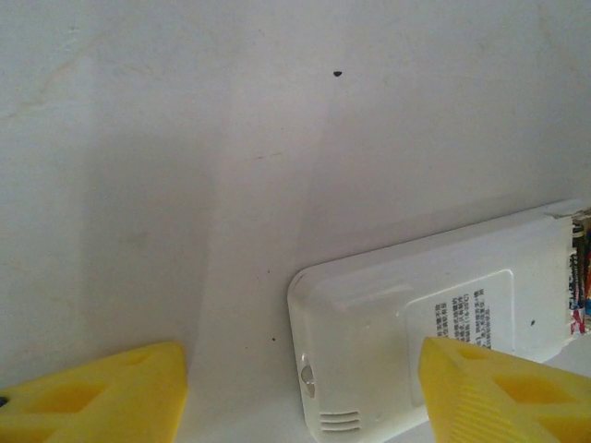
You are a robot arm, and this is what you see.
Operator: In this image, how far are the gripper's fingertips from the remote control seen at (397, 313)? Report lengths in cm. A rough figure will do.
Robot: 3
